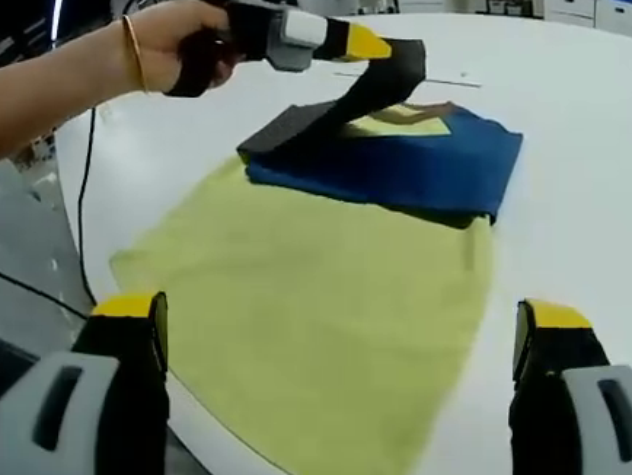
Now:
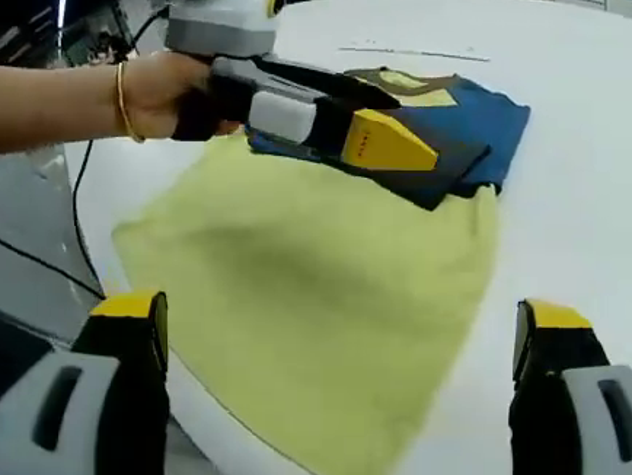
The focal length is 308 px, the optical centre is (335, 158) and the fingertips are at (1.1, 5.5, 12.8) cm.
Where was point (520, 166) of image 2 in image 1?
[514, 194]
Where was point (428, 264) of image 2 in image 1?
[427, 289]
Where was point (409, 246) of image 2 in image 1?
[409, 272]
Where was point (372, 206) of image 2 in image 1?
[371, 232]
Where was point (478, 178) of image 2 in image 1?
[473, 207]
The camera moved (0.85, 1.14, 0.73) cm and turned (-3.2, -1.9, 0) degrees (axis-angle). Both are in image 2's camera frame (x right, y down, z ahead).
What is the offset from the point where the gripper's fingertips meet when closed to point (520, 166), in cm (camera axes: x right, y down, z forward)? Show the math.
In image 1: (514, 194)
Lens distortion: too large to triangulate
Depth ≈ 24.9 cm
Right of the camera ≈ 17.1 cm
Down from the camera ≈ 0.8 cm
Offset = (right, down, depth) − fingertips = (17.1, 0.8, 24.9) − (1.1, 5.5, 12.8) = (16.0, -4.7, 12.1) cm
Would the fingertips close on that exact spot? no
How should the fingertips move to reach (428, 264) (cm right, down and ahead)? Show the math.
In image 1: (427, 289)
Lens distortion: too large to triangulate
Depth ≈ 19.9 cm
Right of the camera ≈ 6.5 cm
Down from the camera ≈ 7.4 cm
Offset = (right, down, depth) − fingertips = (6.5, 7.4, 19.9) − (1.1, 5.5, 12.8) = (5.4, 1.9, 7.1) cm
Would the fingertips close on that exact spot? no
